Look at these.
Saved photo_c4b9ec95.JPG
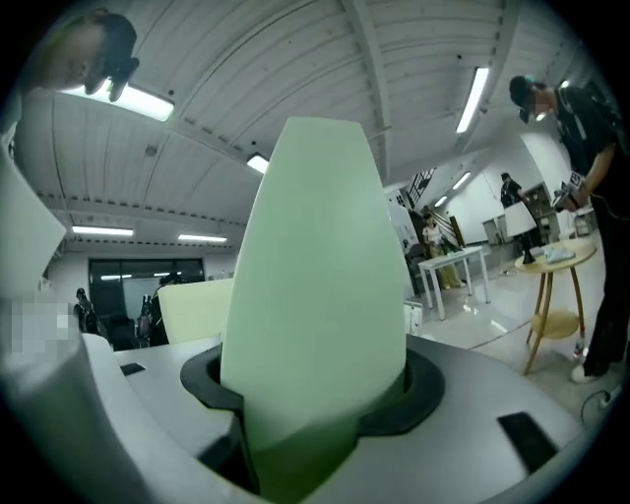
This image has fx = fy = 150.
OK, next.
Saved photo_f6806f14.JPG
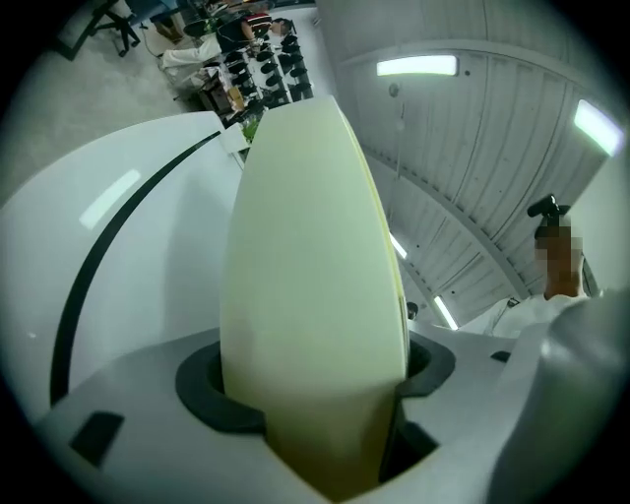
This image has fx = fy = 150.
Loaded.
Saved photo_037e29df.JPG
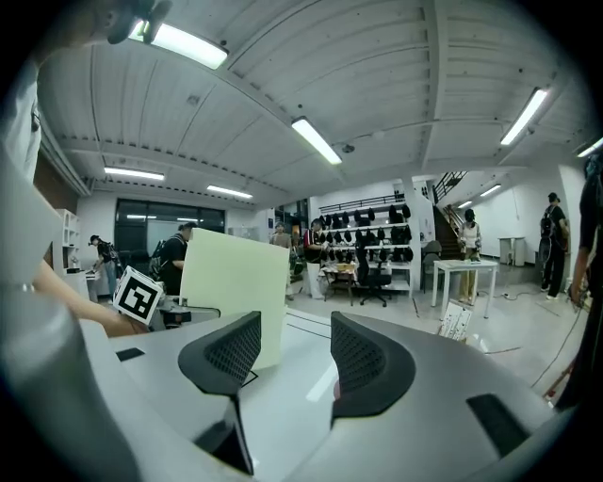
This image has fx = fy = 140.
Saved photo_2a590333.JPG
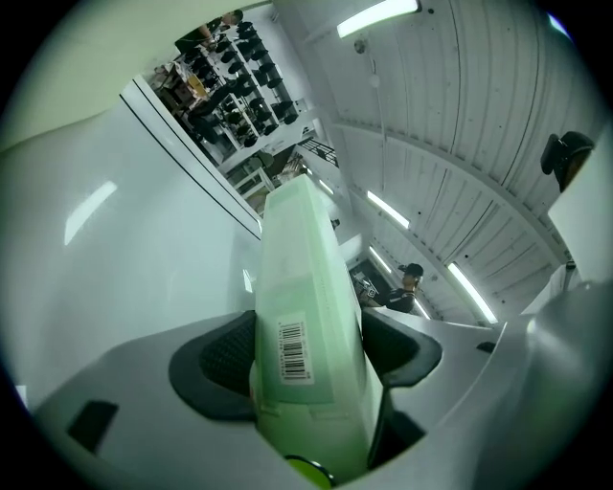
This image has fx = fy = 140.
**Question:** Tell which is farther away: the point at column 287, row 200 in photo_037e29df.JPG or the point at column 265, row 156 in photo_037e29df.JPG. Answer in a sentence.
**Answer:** Out of the point at column 287, row 200 in photo_037e29df.JPG and the point at column 265, row 156 in photo_037e29df.JPG, the one further from the camera is the point at column 287, row 200 in photo_037e29df.JPG.

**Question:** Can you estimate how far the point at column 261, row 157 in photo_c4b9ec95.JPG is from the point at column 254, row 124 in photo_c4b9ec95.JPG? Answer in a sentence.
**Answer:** The real-world distance between the point at column 254, row 124 in photo_c4b9ec95.JPG and the point at column 261, row 157 in photo_c4b9ec95.JPG is approximately 0.4m.

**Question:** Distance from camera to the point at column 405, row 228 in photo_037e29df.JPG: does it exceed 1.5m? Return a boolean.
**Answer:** true

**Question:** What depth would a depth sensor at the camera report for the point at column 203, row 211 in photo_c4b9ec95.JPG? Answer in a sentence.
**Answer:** From where the picture was taken, the point at column 203, row 211 in photo_c4b9ec95.JPG is about 2.7m away.

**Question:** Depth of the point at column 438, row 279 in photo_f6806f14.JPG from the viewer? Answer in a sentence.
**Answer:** Along the camera's viewing axis, the point at column 438, row 279 in photo_f6806f14.JPG is 2.5m out.

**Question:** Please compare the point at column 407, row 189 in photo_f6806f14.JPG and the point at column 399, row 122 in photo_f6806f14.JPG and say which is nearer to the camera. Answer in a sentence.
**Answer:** Of the two, the point at column 407, row 189 in photo_f6806f14.JPG and the point at column 399, row 122 in photo_f6806f14.JPG, the one nearest the camera is the point at column 399, row 122 in photo_f6806f14.JPG.

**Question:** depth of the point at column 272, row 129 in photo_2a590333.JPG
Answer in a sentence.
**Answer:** In camera coordinates, the point at column 272, row 129 in photo_2a590333.JPG has a depth of 2.1m.

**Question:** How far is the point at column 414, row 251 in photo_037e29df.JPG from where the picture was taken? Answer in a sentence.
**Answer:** The depth at the point at column 414, row 251 in photo_037e29df.JPG is 2.5m.

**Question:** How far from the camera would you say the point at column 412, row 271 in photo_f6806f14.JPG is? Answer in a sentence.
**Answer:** The point at column 412, row 271 in photo_f6806f14.JPG has a depth from the camera of 3.3m.

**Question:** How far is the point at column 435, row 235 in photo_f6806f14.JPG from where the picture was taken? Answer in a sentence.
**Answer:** Measured from the camera, the point at column 435, row 235 in photo_f6806f14.JPG is 2.3m away.

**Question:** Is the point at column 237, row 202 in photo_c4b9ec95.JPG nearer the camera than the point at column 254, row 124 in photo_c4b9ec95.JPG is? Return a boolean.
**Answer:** false

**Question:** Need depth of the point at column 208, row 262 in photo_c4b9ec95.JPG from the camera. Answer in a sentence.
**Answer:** Relative to the camera, the point at column 208, row 262 in photo_c4b9ec95.JPG sits at a depth of 4.4m.

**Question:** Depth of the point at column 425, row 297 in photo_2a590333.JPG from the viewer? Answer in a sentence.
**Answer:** The point at column 425, row 297 in photo_2a590333.JPG lies at roughly 3.6m from the camera.

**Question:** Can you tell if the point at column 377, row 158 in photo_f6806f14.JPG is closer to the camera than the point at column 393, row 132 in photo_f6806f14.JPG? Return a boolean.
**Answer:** false

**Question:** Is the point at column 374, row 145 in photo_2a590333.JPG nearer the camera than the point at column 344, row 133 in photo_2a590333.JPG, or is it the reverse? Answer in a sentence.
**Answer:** Weighing the point at column 374, row 145 in photo_2a590333.JPG against the point at column 344, row 133 in photo_2a590333.JPG for camera distance, the nearer is the point at column 374, row 145 in photo_2a590333.JPG.

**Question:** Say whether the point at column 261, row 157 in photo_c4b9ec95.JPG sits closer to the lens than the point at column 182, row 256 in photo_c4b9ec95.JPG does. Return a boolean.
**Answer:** true

